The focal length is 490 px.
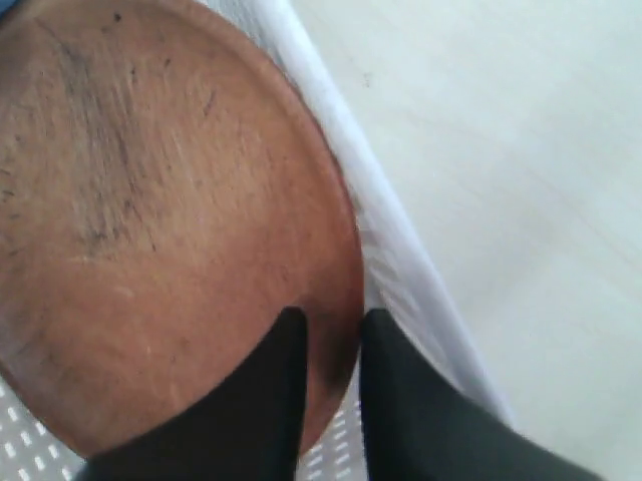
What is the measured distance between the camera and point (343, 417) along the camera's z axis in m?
0.180

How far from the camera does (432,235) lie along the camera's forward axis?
0.183m

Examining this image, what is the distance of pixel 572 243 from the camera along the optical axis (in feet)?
0.587

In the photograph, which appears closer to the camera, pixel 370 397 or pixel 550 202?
pixel 370 397

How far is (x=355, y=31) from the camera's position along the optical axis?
0.612 ft

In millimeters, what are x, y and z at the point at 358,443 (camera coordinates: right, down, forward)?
(14, 81, 181)

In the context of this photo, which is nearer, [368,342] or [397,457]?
[397,457]

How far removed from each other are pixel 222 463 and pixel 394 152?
0.145 meters

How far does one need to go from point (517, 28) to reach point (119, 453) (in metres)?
0.185

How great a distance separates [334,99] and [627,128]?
0.345ft

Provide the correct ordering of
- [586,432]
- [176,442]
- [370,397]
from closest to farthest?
[176,442]
[370,397]
[586,432]

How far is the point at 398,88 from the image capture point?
18.5 cm

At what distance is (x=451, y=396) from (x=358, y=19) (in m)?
0.150

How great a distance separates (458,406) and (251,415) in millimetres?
31

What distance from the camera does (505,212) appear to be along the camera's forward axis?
18.1cm

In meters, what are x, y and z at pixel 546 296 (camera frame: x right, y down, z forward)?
(0.081, 0.027, 0.179)

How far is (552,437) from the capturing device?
178mm

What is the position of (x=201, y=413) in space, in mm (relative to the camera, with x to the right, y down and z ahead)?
(-17, 27, 70)

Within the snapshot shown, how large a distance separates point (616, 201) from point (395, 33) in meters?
0.100

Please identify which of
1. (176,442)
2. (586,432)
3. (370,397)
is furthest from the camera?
(586,432)

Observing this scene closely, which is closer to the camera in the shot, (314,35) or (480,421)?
(480,421)

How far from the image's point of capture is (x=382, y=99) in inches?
7.29

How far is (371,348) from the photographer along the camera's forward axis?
9.8cm
